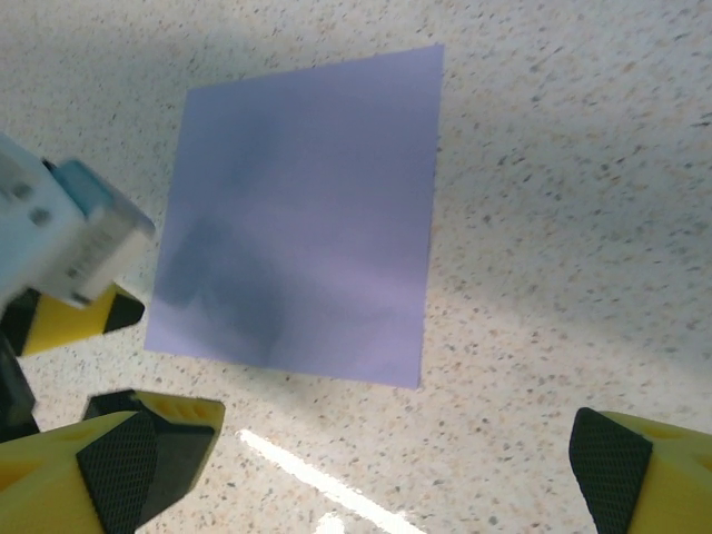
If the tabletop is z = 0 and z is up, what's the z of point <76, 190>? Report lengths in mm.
134
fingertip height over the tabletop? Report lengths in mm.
134
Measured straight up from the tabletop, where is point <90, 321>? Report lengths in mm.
56
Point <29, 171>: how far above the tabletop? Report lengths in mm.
139
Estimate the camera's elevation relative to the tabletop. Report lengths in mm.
225
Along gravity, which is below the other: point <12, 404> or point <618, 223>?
point <618, 223>
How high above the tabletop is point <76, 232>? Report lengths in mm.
132
